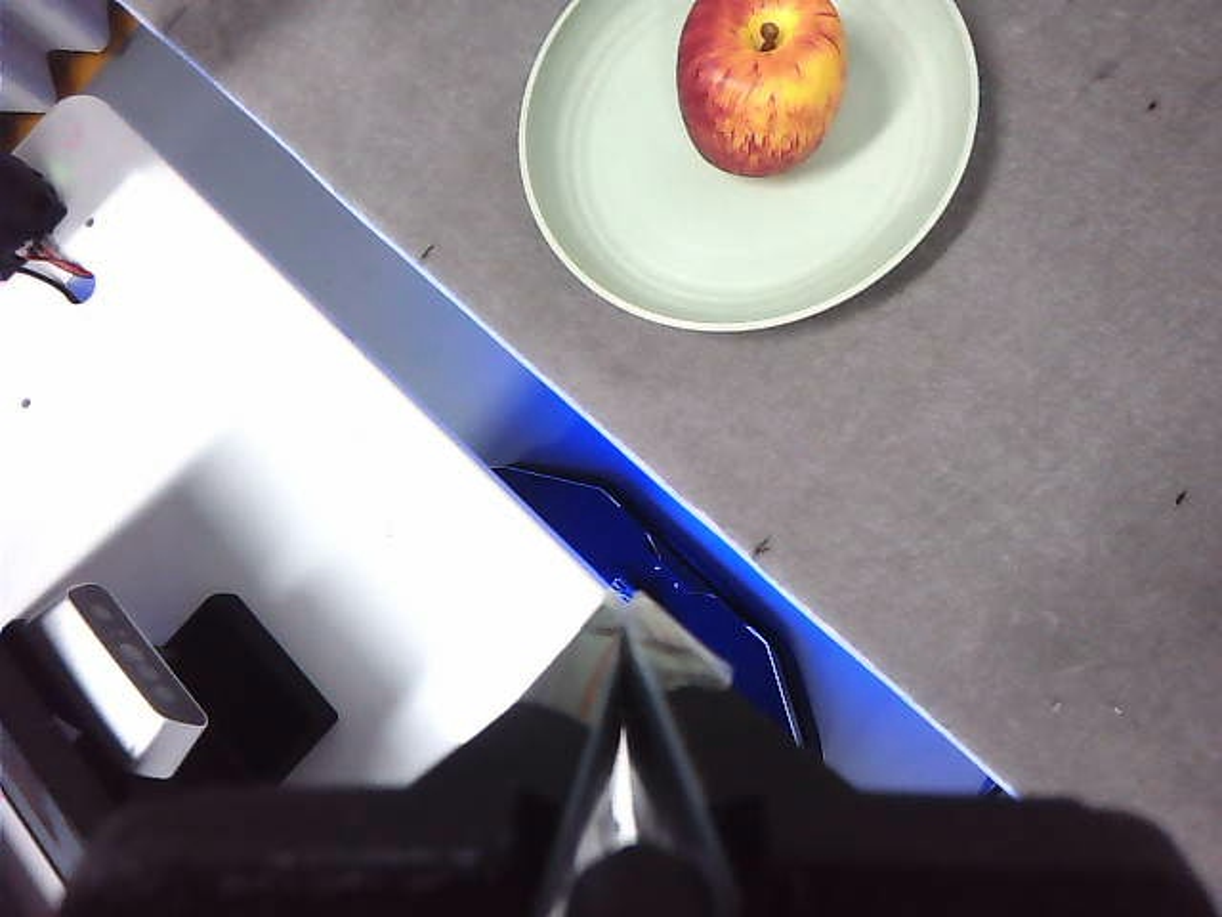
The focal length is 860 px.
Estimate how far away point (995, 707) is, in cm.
33.9
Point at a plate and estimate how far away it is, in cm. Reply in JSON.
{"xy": [631, 213], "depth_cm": 40.6}
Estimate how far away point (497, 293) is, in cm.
41.7
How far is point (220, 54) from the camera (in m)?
0.475
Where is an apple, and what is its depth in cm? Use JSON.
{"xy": [762, 81], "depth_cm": 33.1}
